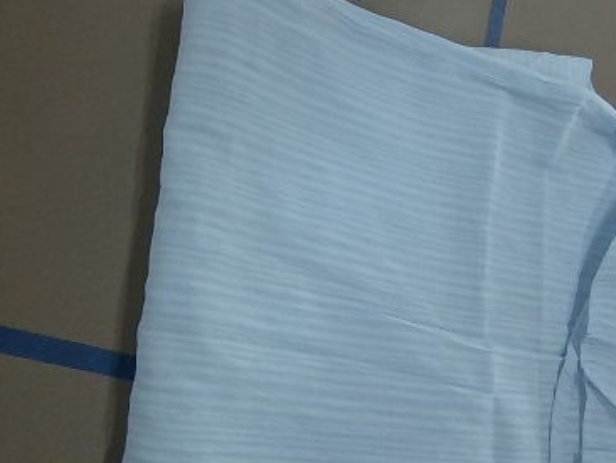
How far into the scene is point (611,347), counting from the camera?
17.4 inches
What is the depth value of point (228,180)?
14.0 inches
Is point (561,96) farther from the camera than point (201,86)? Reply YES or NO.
YES
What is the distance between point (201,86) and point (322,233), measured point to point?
3.4 inches
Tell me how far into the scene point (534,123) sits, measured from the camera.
17.2 inches
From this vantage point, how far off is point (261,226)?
14.2 inches
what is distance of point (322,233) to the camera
14.5 inches
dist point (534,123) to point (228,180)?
7.4 inches
